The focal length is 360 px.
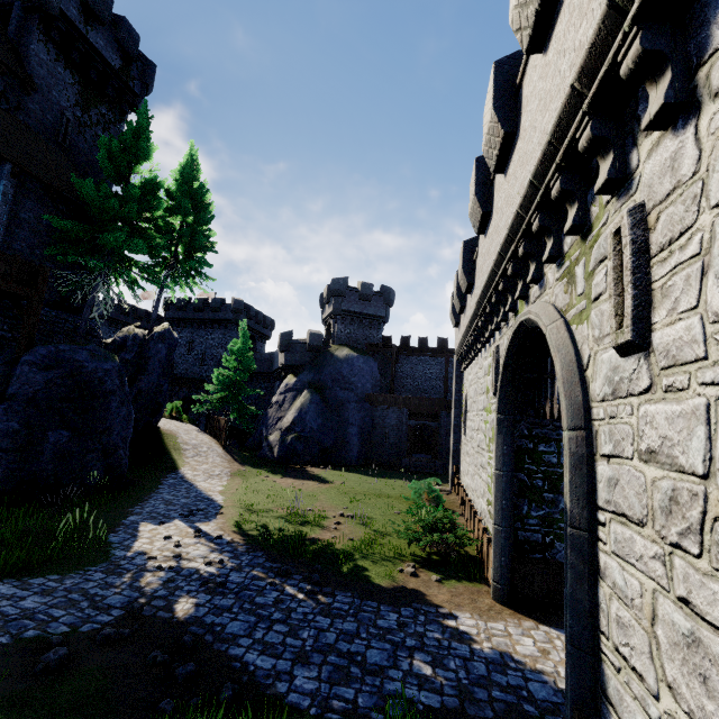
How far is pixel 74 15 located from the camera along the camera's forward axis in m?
20.8

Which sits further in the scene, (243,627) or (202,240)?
(202,240)

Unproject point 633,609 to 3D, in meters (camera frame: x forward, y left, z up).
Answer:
(3.50, -2.66, -2.43)

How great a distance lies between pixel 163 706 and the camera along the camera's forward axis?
494 centimetres

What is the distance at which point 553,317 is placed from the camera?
579 cm

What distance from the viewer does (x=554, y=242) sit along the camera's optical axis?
19.7 ft

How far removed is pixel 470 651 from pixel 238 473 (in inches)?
674

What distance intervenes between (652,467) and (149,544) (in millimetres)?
12382

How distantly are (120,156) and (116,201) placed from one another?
2.86m

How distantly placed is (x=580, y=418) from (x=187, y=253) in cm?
2574

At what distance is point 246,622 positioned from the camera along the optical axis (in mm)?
7215

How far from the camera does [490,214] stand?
34.5ft

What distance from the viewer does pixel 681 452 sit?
9.67 ft

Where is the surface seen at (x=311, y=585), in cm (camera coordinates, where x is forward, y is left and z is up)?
(893, 119, -562)

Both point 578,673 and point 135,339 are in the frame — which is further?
point 135,339

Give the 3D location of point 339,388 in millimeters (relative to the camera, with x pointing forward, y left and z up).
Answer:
(31281, 1711, -2493)

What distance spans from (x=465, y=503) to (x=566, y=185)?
14.1m

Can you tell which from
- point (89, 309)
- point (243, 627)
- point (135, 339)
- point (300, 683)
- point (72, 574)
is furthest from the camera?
point (135, 339)

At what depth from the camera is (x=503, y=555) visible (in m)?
8.91

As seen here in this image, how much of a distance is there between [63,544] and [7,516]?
3968 millimetres

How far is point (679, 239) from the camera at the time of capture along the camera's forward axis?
122 inches

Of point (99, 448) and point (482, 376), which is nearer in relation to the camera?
point (482, 376)

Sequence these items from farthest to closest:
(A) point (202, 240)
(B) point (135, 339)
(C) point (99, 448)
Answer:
(A) point (202, 240) → (B) point (135, 339) → (C) point (99, 448)
